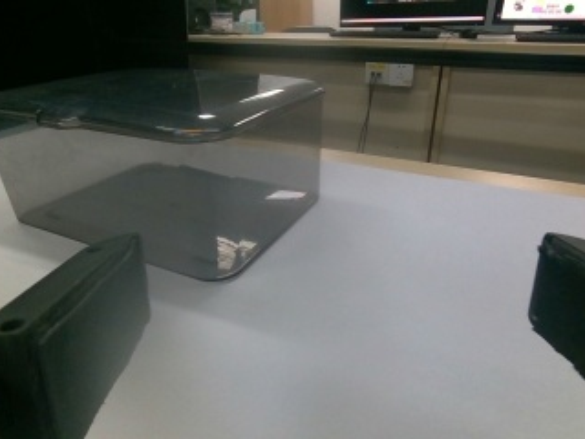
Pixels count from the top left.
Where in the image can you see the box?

<163, 165>

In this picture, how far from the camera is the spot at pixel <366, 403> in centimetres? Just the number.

17.8

